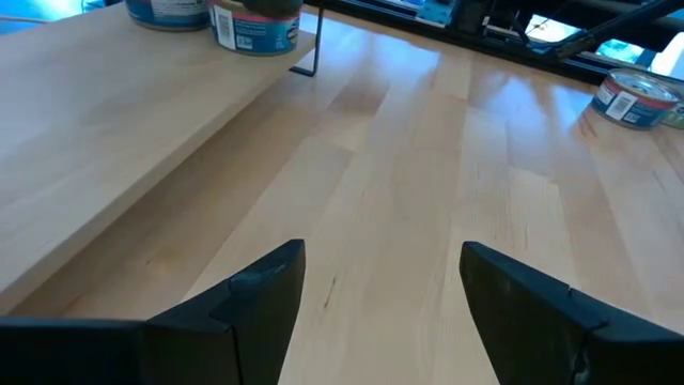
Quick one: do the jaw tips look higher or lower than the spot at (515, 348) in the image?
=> Higher
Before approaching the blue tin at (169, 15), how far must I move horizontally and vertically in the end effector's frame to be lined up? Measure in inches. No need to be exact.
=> Left: 7 in, then up: 4 in
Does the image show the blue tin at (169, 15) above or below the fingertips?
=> Above
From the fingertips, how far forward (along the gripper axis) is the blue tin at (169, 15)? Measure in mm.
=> About 252 mm
